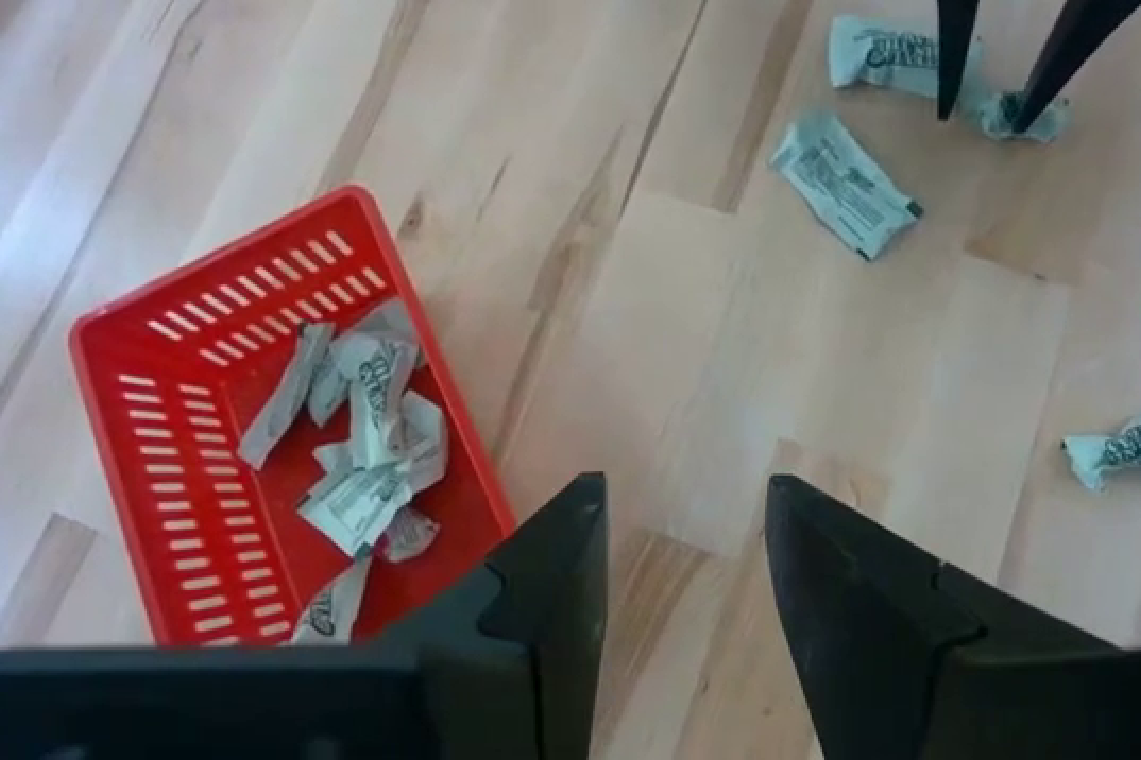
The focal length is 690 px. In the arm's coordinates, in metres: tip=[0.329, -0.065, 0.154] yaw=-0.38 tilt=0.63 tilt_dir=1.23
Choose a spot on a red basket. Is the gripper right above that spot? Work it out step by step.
Red basket: at (154, 506)
Where the gripper would land: (664, 547)
Gap right in the image ≈ -0.168 m
Gap up in the image ≈ 0.010 m
Image right, in the arm's axes = (cos(yaw), sin(yaw)) = (cos(-0.38), sin(-0.38)) = (0.929, -0.371)
Image up, in the arm's axes = (-sin(yaw), cos(yaw)) = (0.371, 0.929)
Move = gap right · image right + gap up · image up = -0.168 · (0.929, -0.371) + 0.010 · (0.371, 0.929) = (-0.152, 0.072) m
Target = tip + move = (0.329, -0.065) + (-0.152, 0.072) = (0.177, 0.007) m
Distance to move = √((-0.152)² + 0.072²) = 0.168 m
Lined up (within 0.02 m)? 0.168 ≥ 0.02, so no
